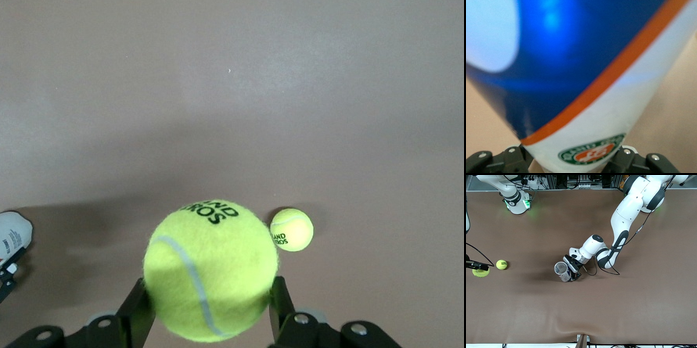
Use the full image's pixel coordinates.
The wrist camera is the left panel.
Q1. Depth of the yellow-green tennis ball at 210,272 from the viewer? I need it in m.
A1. ~0.126 m

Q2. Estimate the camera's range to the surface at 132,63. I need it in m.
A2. ~0.450 m

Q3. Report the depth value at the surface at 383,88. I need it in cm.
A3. ~46.5 cm

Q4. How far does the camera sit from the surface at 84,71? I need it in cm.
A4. ~45.1 cm

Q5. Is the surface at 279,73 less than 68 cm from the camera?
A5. yes

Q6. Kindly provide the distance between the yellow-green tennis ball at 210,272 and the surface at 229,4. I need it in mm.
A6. ~418 mm

